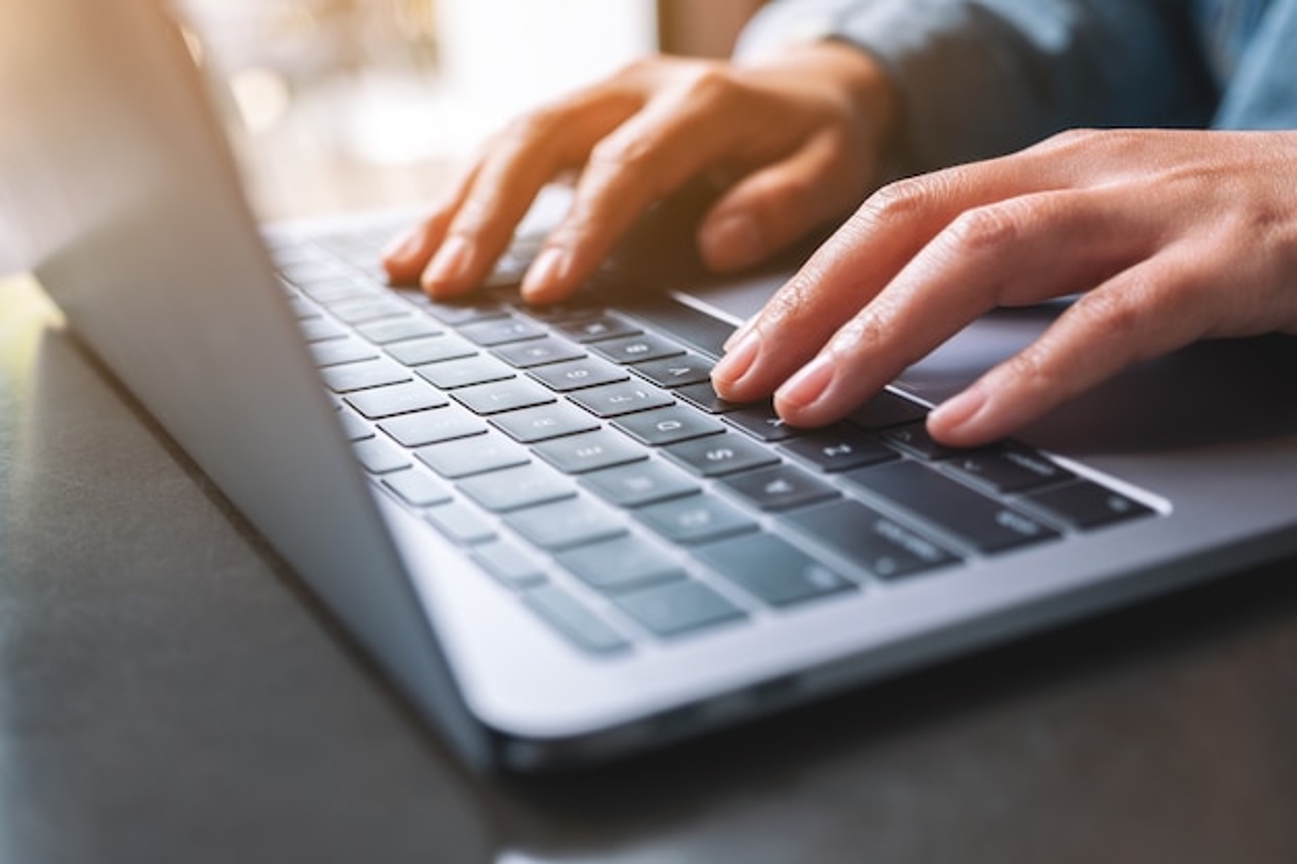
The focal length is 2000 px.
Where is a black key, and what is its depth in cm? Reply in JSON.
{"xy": [952, 506], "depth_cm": 38.0}
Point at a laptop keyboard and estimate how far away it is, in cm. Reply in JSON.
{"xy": [649, 456], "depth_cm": 41.4}
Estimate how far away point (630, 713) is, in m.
0.320
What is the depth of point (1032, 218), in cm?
44.5
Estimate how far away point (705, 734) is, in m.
0.326
